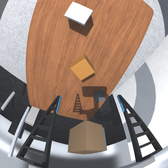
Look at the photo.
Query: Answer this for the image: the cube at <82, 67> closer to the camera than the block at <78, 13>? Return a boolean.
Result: false
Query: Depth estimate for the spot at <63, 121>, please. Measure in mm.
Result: approx. 1997mm
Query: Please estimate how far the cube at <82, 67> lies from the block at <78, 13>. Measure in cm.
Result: approx. 11.9cm
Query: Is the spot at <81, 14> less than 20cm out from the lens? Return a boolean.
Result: true
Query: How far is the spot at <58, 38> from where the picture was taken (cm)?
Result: approx. 18.1cm
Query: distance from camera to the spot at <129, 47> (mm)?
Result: approx. 191mm
